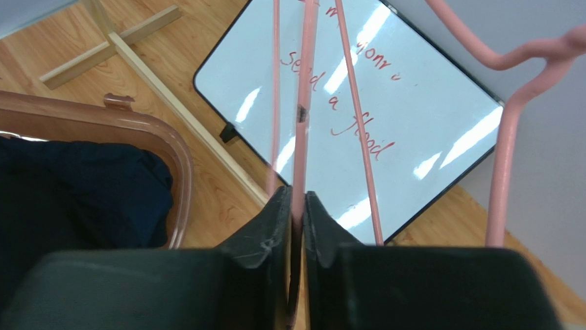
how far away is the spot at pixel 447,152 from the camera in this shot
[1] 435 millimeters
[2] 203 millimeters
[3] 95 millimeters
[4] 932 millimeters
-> 1
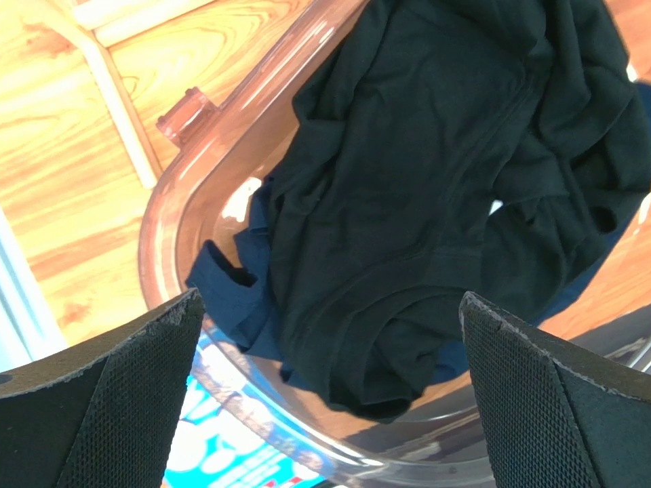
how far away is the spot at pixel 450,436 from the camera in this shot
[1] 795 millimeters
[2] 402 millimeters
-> 2
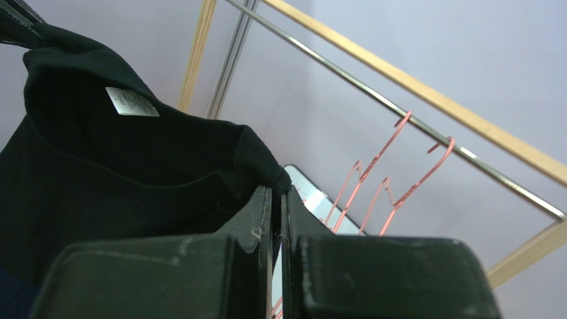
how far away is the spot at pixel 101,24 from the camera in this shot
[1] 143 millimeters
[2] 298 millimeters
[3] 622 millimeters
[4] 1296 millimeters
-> 3
